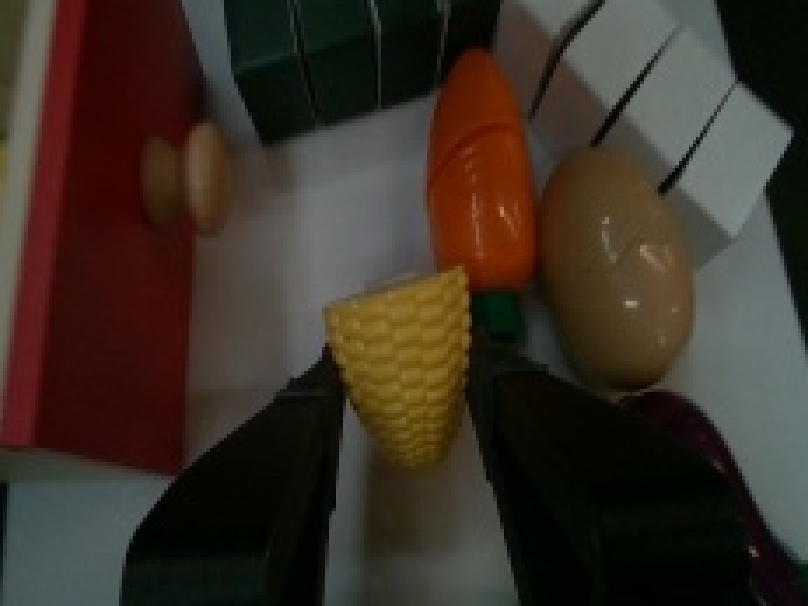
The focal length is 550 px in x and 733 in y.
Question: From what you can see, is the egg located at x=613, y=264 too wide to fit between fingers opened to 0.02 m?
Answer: yes

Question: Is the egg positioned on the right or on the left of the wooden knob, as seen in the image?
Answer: right

